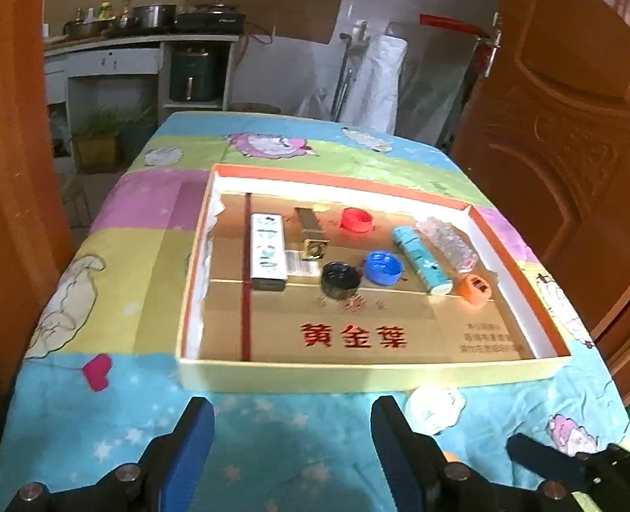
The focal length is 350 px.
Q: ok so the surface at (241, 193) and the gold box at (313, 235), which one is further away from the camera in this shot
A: The surface at (241, 193)
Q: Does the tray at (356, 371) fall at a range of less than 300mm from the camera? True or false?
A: True
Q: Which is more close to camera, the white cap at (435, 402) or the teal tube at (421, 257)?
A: The white cap
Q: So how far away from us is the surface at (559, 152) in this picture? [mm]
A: 648mm
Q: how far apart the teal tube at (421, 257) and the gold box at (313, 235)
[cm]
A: 10.1cm
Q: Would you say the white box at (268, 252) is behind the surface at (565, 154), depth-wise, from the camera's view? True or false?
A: False
